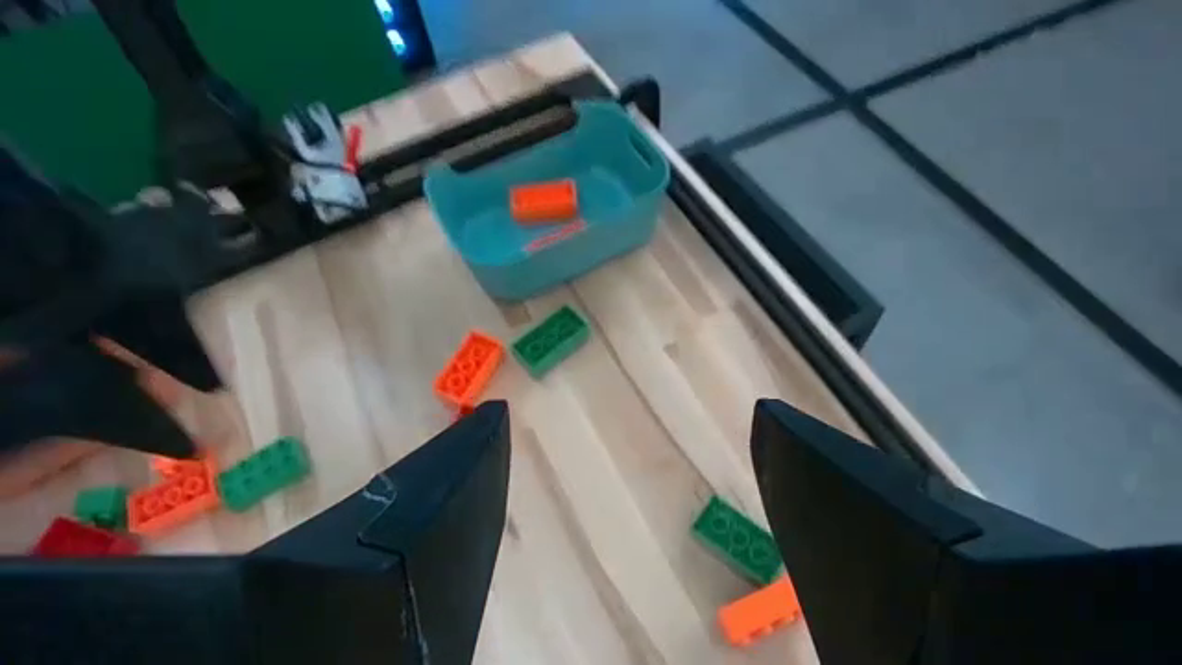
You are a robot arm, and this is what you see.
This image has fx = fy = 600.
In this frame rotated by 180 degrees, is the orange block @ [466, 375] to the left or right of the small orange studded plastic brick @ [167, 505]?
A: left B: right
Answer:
A
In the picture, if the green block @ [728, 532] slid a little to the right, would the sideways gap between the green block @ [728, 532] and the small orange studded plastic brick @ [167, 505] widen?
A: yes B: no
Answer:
A
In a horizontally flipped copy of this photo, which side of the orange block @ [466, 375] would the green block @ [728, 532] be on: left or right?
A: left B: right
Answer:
A
